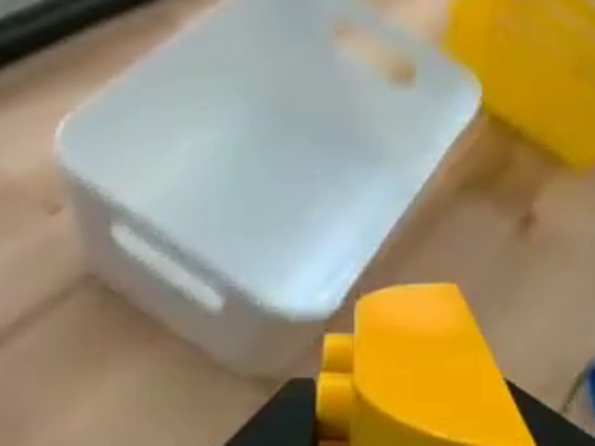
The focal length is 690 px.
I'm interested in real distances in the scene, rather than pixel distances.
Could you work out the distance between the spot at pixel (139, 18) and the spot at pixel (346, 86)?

5.9 inches.

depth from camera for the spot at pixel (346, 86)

16.6 inches.

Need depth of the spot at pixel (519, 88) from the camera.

18.4 inches.

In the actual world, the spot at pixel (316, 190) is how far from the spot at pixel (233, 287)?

6.0 inches.

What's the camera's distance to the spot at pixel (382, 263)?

15.5 inches.

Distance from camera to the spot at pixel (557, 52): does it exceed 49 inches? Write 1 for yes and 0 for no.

0

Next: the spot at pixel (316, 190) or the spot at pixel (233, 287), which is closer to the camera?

The spot at pixel (233, 287).

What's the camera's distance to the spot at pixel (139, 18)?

18.5 inches.

